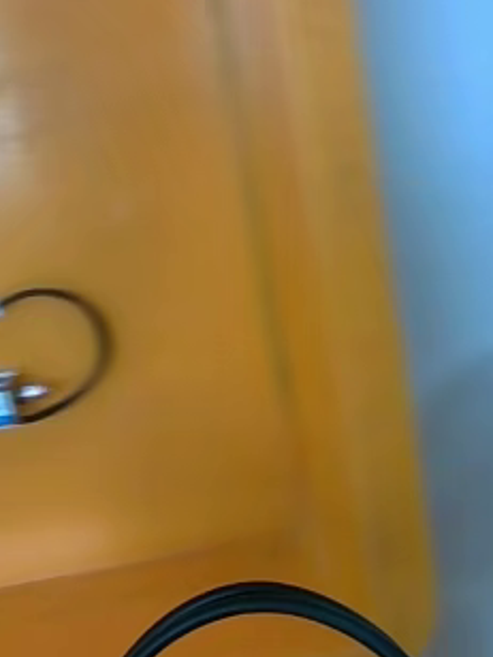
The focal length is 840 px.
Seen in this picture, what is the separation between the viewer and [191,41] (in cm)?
24.0

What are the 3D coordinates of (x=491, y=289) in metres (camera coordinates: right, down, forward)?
(0.073, -0.011, 0.264)

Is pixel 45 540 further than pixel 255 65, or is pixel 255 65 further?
pixel 45 540

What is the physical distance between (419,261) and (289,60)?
0.319 ft

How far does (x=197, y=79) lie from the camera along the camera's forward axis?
0.24 metres

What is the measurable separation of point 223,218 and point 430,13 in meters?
0.08

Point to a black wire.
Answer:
(299,604)

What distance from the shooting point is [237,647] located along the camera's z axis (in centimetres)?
21.3

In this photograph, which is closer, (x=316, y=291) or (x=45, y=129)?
(x=316, y=291)

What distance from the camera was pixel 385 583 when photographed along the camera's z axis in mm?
203

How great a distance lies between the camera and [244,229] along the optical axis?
0.25 metres

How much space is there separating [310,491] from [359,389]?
0.07 meters

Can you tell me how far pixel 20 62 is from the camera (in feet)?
0.77

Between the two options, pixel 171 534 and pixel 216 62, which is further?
pixel 171 534

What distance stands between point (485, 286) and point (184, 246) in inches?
3.59

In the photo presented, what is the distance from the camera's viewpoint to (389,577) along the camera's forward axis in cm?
20.2

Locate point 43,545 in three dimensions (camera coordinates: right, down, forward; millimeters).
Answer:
(-65, 70, 260)

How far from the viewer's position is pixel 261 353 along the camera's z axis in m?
0.26
